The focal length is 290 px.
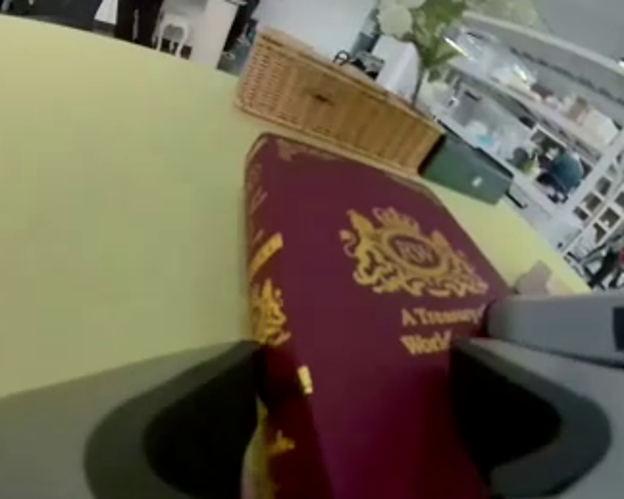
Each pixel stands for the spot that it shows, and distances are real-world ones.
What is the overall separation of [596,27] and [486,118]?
94.54 inches

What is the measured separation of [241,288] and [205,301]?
2.2cm

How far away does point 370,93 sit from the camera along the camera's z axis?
1.093ft

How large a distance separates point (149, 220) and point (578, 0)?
159.42 inches

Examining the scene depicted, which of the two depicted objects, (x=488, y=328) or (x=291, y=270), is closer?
(x=291, y=270)

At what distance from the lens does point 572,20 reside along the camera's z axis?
195.0cm

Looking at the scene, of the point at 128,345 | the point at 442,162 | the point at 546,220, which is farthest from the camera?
the point at 546,220

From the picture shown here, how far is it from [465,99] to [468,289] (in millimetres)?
2214

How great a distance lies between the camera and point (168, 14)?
199.4 centimetres

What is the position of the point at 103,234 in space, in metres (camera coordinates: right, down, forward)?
(-0.113, -0.005, 0.143)

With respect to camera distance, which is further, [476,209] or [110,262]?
[476,209]

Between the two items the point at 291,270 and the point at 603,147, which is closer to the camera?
the point at 291,270

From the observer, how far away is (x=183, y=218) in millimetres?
177

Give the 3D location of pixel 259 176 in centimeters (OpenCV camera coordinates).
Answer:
(-3.2, -4.3, 16.9)

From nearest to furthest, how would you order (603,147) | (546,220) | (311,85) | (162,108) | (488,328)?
(488,328) < (162,108) < (311,85) < (603,147) < (546,220)

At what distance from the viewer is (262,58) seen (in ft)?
0.946

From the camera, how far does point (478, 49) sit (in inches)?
63.42

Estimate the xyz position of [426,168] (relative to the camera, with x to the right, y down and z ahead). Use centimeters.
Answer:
(19.0, -13.2, 44.3)

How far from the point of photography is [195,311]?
0.459 feet

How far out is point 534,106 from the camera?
4.171 feet

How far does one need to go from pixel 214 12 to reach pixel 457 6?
8.895 ft

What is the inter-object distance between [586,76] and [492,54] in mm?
691

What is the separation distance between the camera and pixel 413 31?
279 mm
